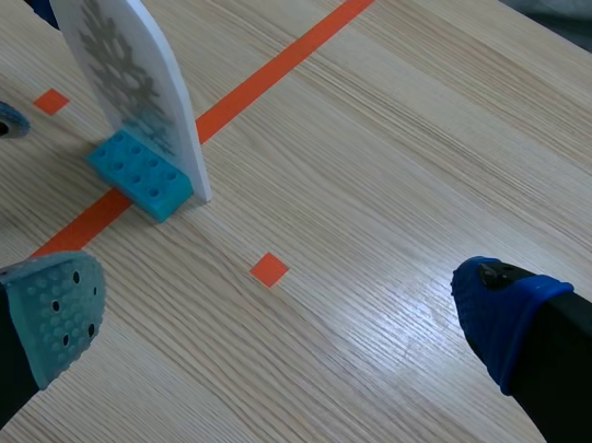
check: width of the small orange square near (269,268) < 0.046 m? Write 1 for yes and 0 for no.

1

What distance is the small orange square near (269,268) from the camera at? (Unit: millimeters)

298 mm

